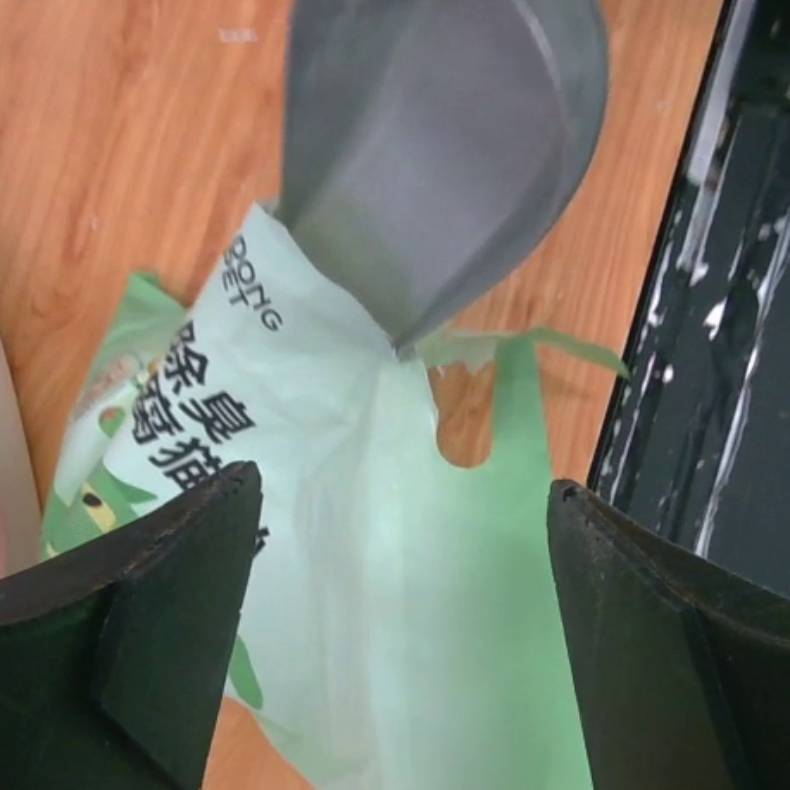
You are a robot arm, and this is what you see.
Q1. What's the camera's distance to the litter bag at pixel (361,497)? No need to be exact. Reply in plain English.
A1. The camera is 9in from the litter bag at pixel (361,497).

Q2. Relative to where the hand is now, is the litter bag at pixel (361,497) left or right? Reply in plain English.
A2. Left, judging by the image.

